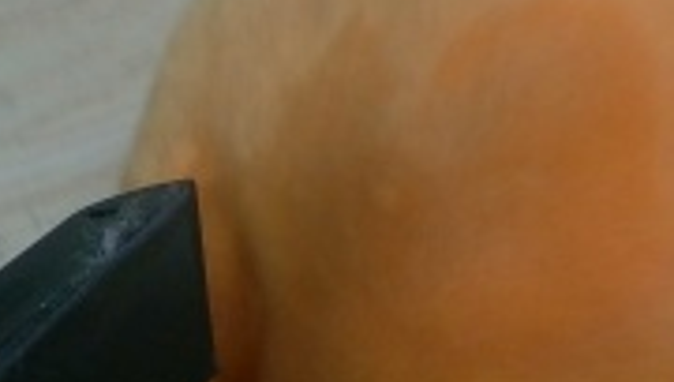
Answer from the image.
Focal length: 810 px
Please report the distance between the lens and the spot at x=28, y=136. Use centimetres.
22.0

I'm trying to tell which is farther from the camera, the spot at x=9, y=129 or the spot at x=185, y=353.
spot at x=9, y=129

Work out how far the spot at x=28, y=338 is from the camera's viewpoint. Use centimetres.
7.2

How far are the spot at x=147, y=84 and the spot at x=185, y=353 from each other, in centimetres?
13.0

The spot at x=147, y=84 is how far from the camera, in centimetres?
21.9

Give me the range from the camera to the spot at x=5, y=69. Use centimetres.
23.2

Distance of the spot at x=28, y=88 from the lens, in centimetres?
22.7

